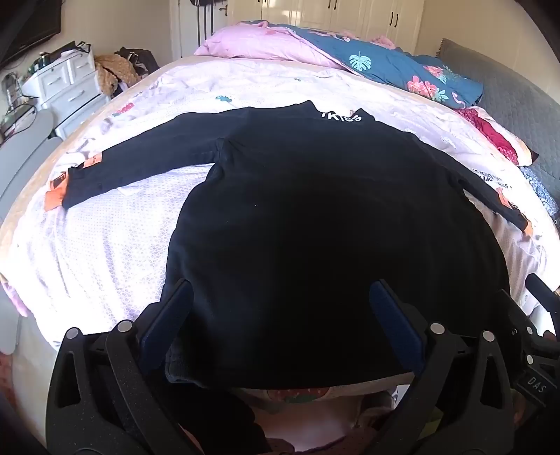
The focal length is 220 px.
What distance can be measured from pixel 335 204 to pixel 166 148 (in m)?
0.247

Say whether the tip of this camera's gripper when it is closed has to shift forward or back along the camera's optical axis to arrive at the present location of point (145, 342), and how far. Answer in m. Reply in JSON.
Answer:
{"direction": "back", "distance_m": 0.072}

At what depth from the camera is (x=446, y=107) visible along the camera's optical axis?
2.789 ft

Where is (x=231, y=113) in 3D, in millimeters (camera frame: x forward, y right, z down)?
(352, -88, -201)

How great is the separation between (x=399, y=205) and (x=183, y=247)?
0.245m

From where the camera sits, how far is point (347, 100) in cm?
49.5

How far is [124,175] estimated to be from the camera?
239 millimetres

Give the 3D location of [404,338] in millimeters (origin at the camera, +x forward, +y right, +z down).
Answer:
(69, 52, 48)

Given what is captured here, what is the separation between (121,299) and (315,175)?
256 mm

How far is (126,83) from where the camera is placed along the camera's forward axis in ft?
3.421

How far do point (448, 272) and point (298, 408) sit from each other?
0.211 m

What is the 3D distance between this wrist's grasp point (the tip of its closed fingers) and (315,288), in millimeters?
48

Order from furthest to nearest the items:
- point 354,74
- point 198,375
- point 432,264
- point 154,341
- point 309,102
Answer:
point 354,74 > point 309,102 > point 432,264 > point 198,375 > point 154,341

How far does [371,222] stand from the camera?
0.710 ft

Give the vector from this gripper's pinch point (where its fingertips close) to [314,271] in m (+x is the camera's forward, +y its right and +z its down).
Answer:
(0.042, 0.029, 0.005)

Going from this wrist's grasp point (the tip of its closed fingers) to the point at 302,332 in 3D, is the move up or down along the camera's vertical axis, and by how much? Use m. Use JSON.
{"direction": "down", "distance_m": 0.047}

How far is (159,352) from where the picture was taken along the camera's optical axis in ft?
0.223

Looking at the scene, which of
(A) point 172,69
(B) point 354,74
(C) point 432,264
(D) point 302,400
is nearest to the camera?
(D) point 302,400

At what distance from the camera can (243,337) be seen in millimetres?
140

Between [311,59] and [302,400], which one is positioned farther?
[311,59]

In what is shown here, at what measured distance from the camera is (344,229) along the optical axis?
0.205 m

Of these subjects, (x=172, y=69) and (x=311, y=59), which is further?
(x=311, y=59)

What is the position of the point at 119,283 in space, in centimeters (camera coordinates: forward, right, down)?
(15.8, -15.2, 5.8)

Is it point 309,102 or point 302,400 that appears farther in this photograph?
point 309,102

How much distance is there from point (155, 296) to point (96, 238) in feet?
0.371

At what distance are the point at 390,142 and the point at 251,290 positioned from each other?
35.7 centimetres

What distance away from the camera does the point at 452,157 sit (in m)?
0.370
